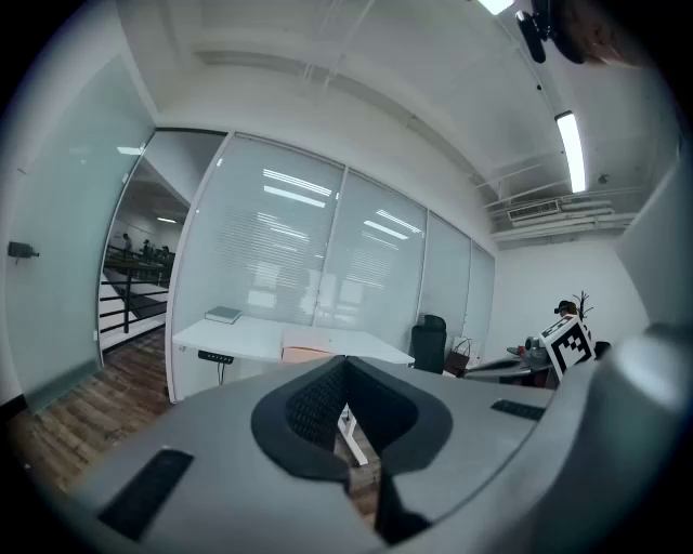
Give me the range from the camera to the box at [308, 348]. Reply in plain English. Roughly 2.0 ft from the viewpoint.
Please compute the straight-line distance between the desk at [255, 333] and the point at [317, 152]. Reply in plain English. About 5.1 ft apart.
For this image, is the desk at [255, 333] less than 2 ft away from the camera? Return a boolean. False
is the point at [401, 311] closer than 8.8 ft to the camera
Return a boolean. True
